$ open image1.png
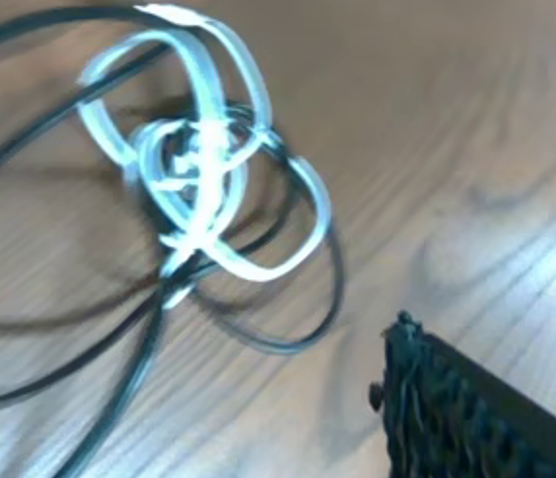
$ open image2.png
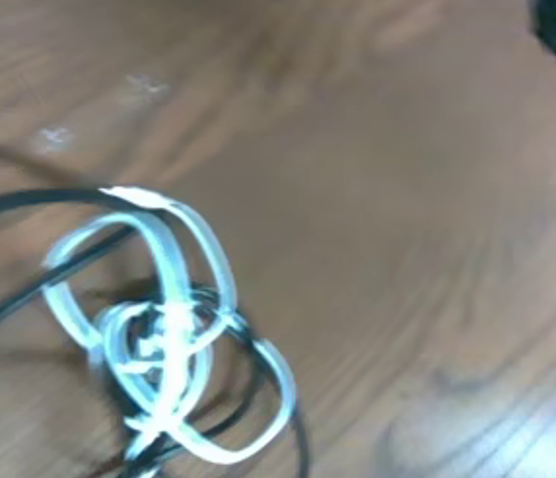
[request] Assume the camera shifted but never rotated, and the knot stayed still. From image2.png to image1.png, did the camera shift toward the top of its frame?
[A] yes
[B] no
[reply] B
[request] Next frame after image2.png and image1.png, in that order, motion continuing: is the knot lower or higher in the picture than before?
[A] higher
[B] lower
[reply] A
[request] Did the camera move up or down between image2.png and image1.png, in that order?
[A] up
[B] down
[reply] B
